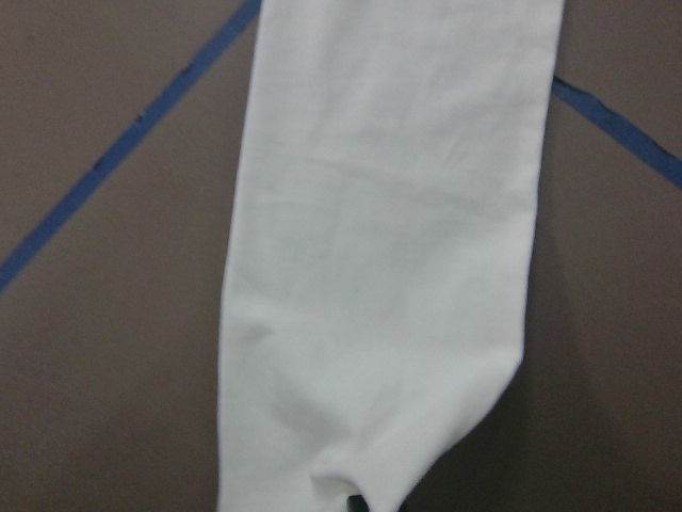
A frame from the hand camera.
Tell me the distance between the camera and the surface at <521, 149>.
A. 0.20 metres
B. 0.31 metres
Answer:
A
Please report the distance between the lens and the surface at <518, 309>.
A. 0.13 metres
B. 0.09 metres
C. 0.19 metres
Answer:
C
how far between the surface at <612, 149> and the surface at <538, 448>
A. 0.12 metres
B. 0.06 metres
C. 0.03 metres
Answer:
A
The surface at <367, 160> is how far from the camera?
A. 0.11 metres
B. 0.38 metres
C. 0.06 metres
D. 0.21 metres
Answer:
D
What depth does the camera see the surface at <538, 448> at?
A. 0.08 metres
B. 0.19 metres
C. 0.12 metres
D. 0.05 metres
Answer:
B
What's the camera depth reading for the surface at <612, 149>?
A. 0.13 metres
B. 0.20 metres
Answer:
B
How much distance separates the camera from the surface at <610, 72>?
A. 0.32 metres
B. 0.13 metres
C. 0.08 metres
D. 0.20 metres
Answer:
D
